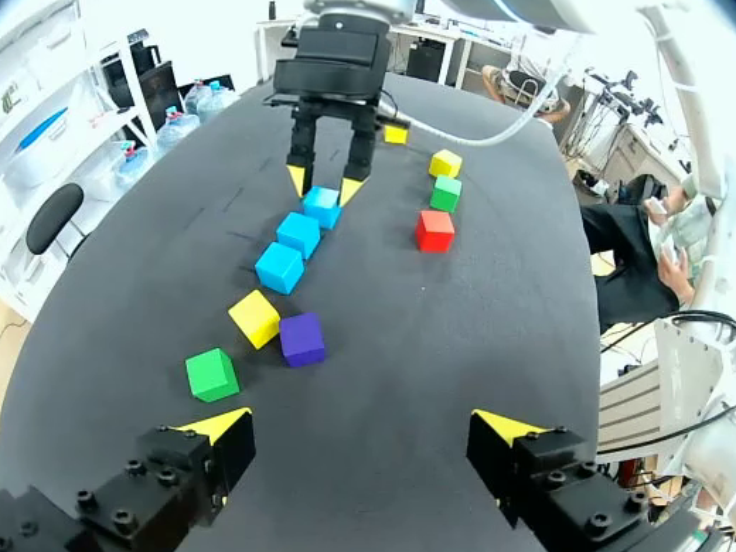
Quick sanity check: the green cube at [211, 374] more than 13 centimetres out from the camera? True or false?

true

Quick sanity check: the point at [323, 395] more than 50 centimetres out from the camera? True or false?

false

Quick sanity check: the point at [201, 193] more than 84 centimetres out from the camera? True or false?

false

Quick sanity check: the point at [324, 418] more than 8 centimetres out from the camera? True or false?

true

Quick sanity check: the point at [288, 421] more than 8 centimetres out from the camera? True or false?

true

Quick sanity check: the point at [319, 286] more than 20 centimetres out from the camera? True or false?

true

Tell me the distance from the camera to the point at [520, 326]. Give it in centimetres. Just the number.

26.2

